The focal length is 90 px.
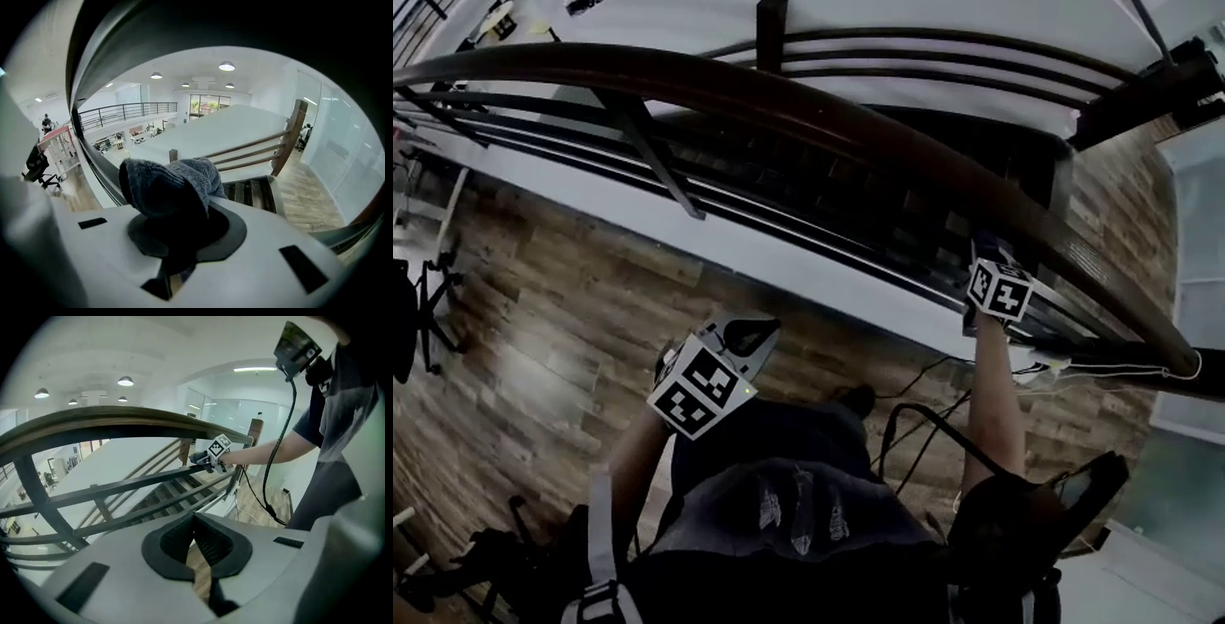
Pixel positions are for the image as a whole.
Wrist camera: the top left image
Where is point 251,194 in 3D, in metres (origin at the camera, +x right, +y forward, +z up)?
(0.834, 1.105, -0.617)

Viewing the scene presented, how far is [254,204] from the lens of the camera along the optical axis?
3.085ft

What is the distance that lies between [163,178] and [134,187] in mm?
24

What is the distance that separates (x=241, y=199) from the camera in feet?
3.784

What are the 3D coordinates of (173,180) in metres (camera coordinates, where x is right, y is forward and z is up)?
(-0.017, 0.076, -0.025)

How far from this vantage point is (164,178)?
2.88 inches

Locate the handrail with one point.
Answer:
(130, 106)

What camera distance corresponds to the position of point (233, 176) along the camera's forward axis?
4.837ft

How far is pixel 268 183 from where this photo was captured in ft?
3.476

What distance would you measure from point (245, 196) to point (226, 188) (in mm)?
360

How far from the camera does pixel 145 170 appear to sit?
0.068 meters

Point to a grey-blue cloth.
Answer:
(171, 181)

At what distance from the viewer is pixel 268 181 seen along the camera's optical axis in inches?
42.58

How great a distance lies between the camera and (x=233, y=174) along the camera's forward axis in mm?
1456
